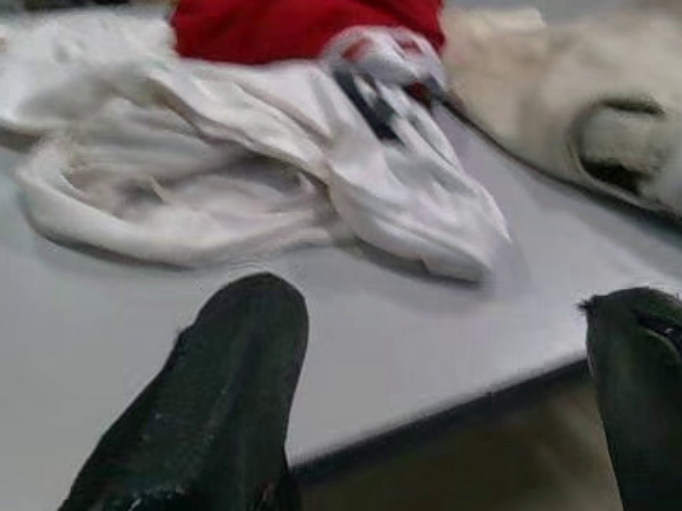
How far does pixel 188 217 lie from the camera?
34.6cm

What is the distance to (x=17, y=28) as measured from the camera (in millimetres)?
624

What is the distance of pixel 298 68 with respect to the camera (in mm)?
420

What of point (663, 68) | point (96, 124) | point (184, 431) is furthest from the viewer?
point (663, 68)

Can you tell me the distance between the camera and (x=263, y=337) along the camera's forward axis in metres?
0.082

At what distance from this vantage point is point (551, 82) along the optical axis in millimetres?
425

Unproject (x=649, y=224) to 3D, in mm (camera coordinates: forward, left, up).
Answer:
(347, -166, 17)

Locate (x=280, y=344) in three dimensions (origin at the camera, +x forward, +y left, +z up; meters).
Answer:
(0.088, 0.008, -0.012)

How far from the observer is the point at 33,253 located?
0.341 metres

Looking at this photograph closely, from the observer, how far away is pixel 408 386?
261mm

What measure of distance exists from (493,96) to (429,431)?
0.973 ft

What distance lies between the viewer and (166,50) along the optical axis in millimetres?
568

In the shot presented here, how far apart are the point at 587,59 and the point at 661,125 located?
112mm

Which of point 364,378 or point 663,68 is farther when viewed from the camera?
point 663,68

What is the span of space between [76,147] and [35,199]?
4.4 cm

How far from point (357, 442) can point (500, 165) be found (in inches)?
9.03

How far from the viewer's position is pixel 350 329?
0.945ft

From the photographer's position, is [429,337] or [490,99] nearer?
[429,337]

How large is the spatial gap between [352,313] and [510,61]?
12.20 inches

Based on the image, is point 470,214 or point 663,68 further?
point 663,68

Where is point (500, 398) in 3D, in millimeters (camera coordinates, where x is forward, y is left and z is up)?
(257, -63, -57)

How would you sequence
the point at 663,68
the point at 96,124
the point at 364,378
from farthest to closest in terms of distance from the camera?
the point at 663,68
the point at 96,124
the point at 364,378

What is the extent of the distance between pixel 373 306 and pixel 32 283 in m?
0.161
